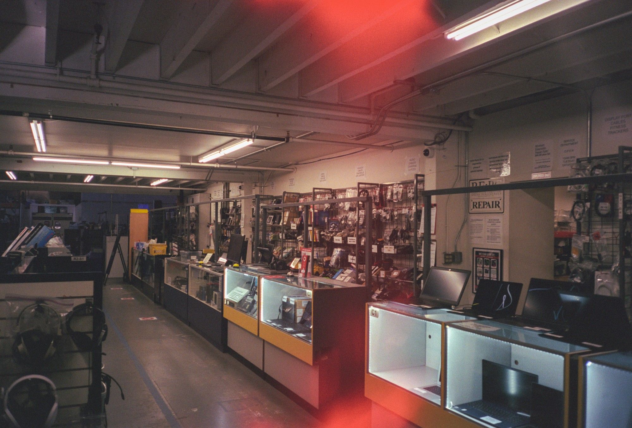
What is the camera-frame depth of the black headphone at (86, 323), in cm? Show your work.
Opposite edges: (86, 302), (86, 350)
Real size across the view ≈ 23.2 cm
Apparent size = 350 − 302 = 48 px
Focal length ≈ 450 px
Depth = focal length × real size / apparent size = 450 × 23.2 / 48 = 217.5 cm
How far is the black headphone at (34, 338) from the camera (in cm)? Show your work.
Opposite edges: (37, 303), (37, 365)
Real size across the view ≈ 27.9 cm
Apparent size = 365 − 303 = 62 px
Depth = focal length × real size / apparent size = 450 × 27.9 / 62 = 202.5 cm
